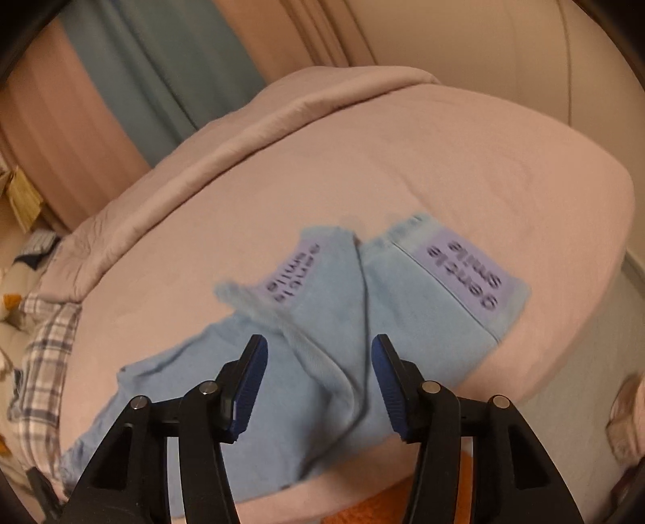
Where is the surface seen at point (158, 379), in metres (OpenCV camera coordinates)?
(-0.194, 0.122, 0.233)

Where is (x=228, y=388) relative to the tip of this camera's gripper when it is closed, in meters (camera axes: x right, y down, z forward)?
(-0.032, 0.000, -0.057)

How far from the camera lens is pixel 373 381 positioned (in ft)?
0.531

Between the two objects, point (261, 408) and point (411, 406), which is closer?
point (411, 406)

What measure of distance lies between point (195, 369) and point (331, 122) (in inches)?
22.72

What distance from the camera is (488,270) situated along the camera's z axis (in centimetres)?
16.7

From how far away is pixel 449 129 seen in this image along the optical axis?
31.3 cm

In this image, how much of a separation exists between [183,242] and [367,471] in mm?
488

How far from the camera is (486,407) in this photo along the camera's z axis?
0.062 metres

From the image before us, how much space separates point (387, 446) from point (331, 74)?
3.333 ft

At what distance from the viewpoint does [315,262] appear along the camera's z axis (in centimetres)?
24.2

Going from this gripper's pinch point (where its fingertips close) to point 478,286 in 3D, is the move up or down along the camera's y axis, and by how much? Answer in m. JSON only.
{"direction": "up", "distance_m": 0.029}

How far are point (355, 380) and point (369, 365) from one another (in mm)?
15

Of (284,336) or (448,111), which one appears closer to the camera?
(284,336)

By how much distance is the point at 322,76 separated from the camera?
73.5cm

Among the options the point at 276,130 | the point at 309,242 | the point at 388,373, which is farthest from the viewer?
the point at 276,130

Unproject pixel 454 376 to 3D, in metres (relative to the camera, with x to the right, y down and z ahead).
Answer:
(0.088, 0.066, 0.140)

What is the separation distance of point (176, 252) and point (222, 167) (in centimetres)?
29.0

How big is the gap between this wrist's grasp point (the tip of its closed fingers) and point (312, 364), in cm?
6.1

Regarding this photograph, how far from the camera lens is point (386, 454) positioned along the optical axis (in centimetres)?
12.8

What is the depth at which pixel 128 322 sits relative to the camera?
37.2 centimetres

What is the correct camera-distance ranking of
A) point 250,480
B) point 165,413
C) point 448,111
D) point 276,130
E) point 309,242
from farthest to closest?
point 276,130 → point 448,111 → point 309,242 → point 250,480 → point 165,413

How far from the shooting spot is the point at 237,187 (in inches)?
19.34

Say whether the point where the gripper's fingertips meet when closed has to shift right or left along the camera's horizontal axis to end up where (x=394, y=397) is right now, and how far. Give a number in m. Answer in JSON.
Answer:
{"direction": "right", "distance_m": 0.024}

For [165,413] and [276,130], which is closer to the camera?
[165,413]

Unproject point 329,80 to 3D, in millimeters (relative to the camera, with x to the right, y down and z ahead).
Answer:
(24, -629, 621)

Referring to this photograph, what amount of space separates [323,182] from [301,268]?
0.553 feet
